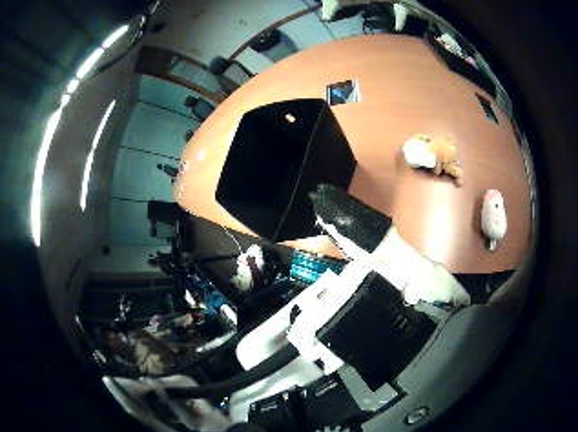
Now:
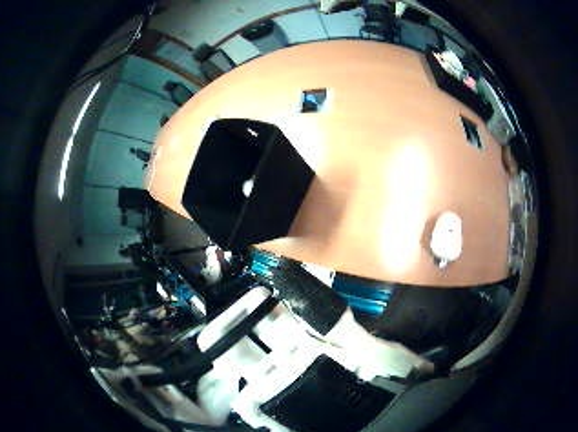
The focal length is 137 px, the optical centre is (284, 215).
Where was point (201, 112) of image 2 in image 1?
[226, 121]
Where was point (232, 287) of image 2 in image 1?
[266, 295]
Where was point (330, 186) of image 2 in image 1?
[374, 173]
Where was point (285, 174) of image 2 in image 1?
[332, 153]
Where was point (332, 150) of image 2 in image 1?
[369, 136]
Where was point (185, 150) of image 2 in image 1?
[213, 159]
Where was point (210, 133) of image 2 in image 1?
[242, 130]
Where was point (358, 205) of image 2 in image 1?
[406, 189]
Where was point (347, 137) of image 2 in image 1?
[381, 123]
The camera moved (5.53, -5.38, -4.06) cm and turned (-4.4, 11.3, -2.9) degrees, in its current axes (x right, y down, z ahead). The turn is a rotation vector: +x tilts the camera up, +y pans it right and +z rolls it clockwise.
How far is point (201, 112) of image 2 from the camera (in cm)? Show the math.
In image 1: (226, 121)
Lens distortion: too large to triangulate
Depth by eye: about 97.7 cm
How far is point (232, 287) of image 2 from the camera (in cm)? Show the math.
In image 1: (266, 295)
Lens distortion: too large to triangulate
Depth by eye: about 84.2 cm
